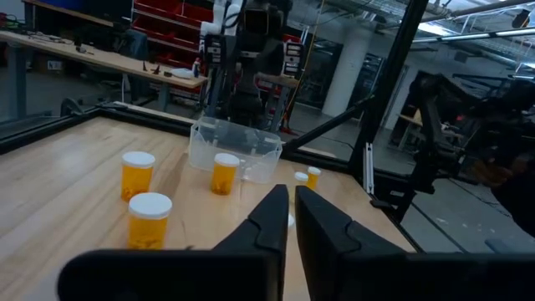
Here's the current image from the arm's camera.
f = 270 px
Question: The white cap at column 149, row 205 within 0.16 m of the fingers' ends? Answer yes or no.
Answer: no

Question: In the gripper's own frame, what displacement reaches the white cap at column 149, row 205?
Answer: left 0.141 m, down 0.096 m and forward 0.158 m

